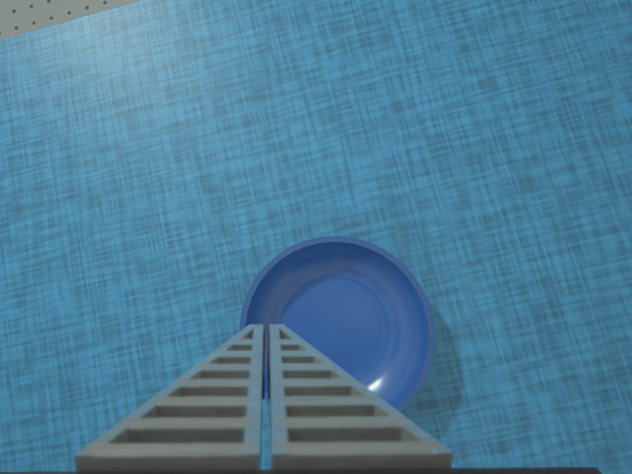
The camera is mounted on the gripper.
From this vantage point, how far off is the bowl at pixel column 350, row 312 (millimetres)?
228 mm
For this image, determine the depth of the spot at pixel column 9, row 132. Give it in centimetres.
24.7 cm
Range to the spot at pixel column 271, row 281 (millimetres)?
221 mm
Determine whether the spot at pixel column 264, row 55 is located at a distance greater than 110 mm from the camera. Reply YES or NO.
YES
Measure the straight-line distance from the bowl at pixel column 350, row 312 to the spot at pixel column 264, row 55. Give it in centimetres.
15.7 cm
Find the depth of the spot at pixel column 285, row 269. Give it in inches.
8.8 in
